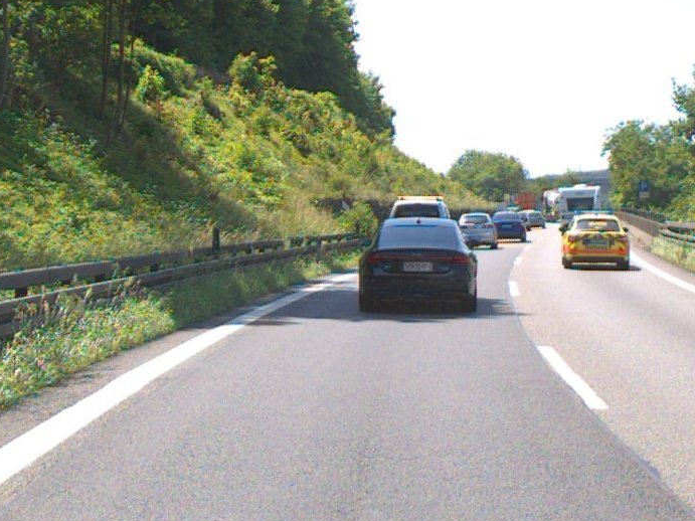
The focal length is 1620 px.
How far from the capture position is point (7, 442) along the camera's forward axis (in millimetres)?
10757

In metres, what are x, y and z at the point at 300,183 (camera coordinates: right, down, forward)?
(-1.67, -2.60, 57.16)

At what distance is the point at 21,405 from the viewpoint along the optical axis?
42.1ft

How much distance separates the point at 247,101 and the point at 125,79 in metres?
18.9

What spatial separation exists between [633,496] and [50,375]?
6605 millimetres

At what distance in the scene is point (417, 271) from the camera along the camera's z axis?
24096 millimetres

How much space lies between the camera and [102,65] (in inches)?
2133

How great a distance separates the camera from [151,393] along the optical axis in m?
13.8

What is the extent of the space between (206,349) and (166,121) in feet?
115

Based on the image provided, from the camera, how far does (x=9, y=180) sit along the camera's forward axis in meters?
38.2

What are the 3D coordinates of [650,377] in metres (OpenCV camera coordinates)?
(2.96, 1.09, 15.85)

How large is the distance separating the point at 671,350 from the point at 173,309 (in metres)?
6.73

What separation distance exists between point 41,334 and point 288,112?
57.5m

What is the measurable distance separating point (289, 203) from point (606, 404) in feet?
129

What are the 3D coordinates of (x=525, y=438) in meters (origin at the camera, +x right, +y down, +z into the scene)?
(1.24, 1.18, 11.36)

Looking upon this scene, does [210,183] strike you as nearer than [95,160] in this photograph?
No

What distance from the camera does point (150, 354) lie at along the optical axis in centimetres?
1744

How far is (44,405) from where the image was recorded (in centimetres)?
1274

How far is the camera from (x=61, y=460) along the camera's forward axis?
10.0 m
